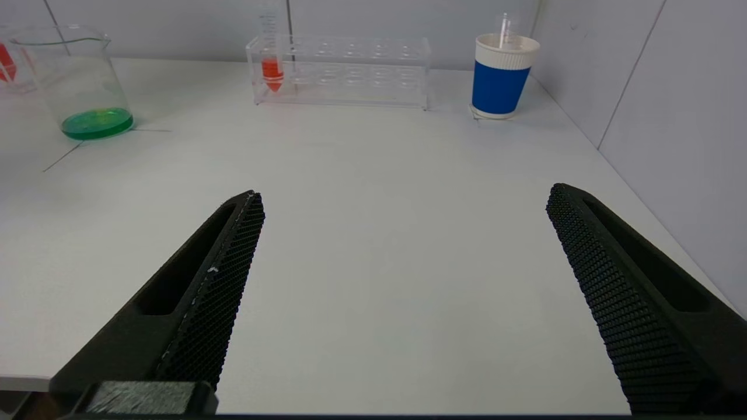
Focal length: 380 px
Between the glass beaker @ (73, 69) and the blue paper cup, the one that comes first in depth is the glass beaker.
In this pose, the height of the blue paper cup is ninety millimetres.
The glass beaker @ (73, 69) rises one hundred four millimetres from the table.
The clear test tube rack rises forty-six millimetres from the table.
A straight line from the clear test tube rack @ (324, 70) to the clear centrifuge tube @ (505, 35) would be two hundred ninety-one millimetres long.
